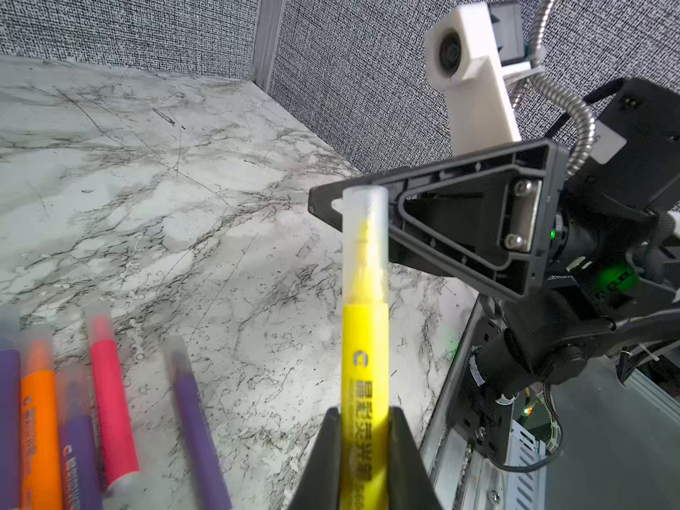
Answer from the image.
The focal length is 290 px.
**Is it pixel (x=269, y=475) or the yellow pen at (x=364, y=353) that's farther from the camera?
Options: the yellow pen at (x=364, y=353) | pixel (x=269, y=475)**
pixel (x=269, y=475)

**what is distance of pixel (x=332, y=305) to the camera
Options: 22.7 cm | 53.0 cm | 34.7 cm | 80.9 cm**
34.7 cm

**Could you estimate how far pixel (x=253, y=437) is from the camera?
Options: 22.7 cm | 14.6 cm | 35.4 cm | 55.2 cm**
22.7 cm

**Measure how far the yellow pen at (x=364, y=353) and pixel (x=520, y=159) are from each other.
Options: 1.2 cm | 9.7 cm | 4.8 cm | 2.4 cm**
9.7 cm

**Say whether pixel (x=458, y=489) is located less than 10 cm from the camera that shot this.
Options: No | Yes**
No

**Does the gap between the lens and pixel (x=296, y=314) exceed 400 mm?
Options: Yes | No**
No

